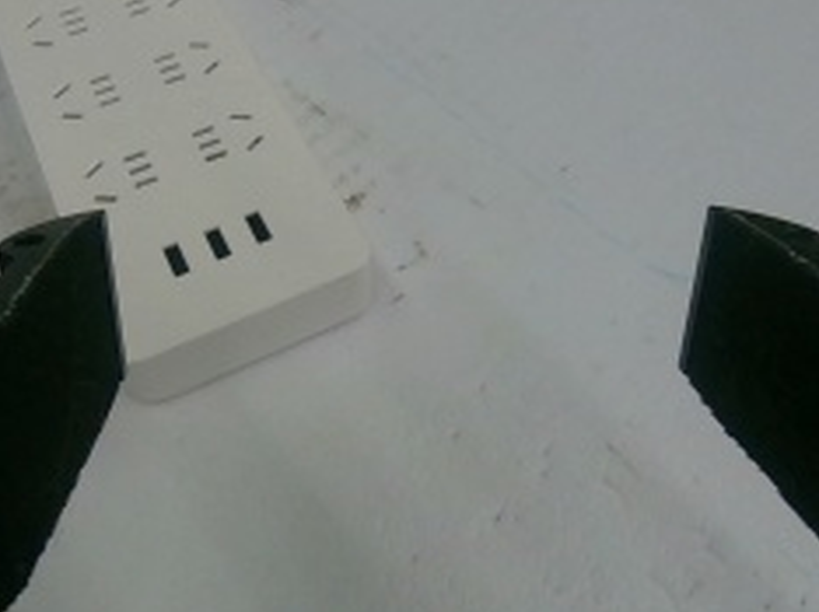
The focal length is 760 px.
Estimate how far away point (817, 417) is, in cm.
8.6
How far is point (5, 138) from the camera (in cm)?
30.5
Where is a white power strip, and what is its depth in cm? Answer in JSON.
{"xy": [169, 145], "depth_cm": 26.2}
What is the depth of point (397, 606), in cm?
21.2
